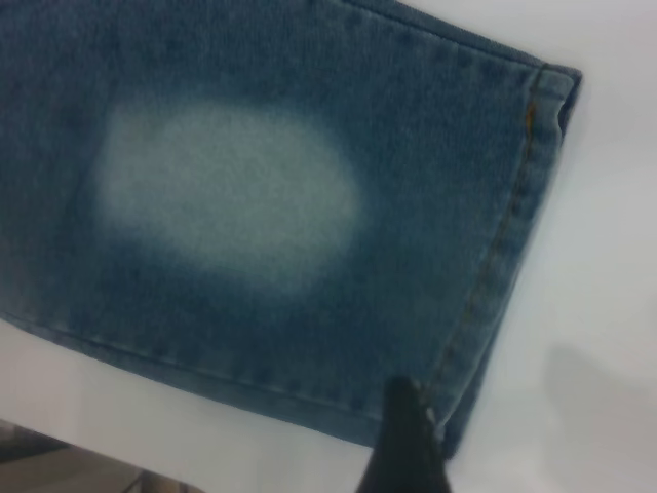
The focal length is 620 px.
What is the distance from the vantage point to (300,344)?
0.33 meters

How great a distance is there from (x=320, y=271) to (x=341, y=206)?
3.6 centimetres

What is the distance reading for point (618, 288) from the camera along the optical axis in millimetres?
270

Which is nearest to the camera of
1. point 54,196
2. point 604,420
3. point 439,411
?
point 439,411

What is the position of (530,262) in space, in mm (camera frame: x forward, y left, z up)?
(287, -95, -5)

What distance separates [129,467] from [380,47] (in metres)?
0.28

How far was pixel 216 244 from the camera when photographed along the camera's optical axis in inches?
14.23

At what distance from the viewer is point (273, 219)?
34.6 centimetres

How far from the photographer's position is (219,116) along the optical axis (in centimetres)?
36.9

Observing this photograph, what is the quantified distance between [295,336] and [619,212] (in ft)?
0.55

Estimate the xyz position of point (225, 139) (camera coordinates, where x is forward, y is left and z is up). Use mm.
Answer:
(365, 57, 66)

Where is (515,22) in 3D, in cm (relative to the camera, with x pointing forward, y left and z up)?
(30.0, -9.2, 11.0)

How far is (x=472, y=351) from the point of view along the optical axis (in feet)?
0.96

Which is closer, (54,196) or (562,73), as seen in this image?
(562,73)

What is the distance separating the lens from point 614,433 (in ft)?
0.87

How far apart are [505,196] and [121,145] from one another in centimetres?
24.0

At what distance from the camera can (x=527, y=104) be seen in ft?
0.97

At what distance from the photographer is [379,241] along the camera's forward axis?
0.32m

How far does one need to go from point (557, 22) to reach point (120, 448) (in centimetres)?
33.2

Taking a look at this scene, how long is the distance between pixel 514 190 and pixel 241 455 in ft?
0.65

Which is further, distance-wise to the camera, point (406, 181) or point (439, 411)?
point (406, 181)

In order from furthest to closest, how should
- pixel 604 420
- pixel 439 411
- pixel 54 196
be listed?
pixel 54 196, pixel 604 420, pixel 439 411

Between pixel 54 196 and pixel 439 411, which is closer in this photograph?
pixel 439 411
